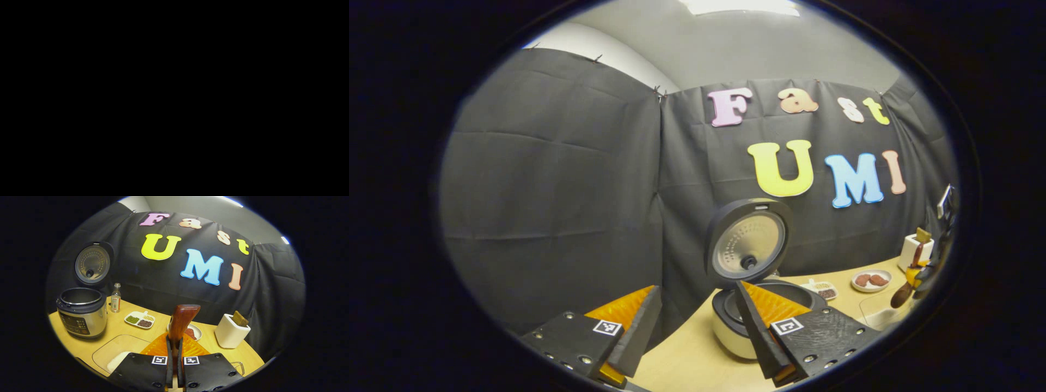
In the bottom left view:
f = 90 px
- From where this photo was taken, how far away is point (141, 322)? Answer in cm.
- I'd say 43.2 cm.
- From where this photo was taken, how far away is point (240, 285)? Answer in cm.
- I'd say 70.7 cm.
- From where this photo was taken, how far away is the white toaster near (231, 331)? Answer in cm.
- I'd say 31.9 cm.
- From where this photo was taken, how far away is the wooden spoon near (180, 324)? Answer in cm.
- I'd say 9.3 cm.
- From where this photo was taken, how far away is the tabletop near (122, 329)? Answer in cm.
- I'd say 33.2 cm.
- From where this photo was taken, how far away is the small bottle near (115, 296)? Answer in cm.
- I'd say 41.8 cm.
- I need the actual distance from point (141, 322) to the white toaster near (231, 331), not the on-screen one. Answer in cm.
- Around 46.7 cm, point to point.
